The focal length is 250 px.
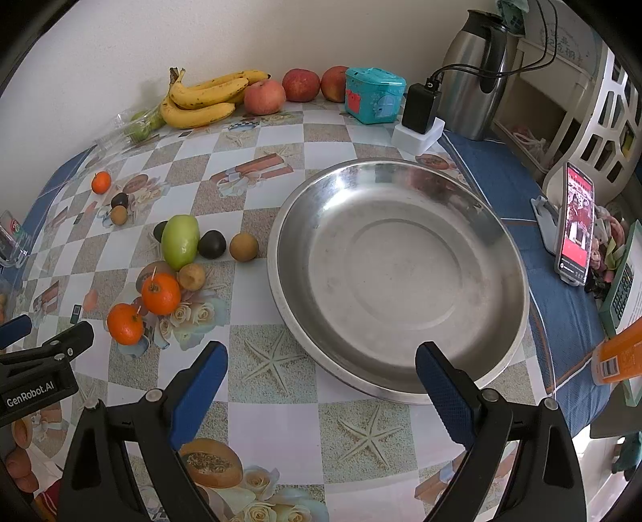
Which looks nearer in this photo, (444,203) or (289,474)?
(289,474)

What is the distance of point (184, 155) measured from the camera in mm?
298

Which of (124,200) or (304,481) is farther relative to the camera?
(124,200)

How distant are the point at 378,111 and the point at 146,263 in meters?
0.379

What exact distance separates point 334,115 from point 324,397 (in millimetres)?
402

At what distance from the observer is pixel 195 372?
0.081 metres

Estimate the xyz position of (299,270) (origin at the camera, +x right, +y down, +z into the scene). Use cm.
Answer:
(-1.6, -0.5, 20.0)

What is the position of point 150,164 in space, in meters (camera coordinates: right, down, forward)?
(-0.273, -0.180, 0.298)

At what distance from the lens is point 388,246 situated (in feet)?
0.727

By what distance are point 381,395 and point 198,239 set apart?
0.643ft

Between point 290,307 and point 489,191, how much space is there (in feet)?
1.029

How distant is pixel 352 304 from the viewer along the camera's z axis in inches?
7.60

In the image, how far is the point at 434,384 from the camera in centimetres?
8.7

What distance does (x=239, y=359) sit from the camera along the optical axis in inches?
6.79

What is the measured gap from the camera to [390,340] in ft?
0.589

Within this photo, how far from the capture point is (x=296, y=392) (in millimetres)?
161

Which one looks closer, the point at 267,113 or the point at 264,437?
the point at 264,437

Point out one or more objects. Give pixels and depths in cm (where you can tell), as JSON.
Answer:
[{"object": "wide steel basin", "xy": [401, 321], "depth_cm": 18.7}, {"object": "phone", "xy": [576, 224]}, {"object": "teal tin", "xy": [372, 94], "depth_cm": 28.5}]
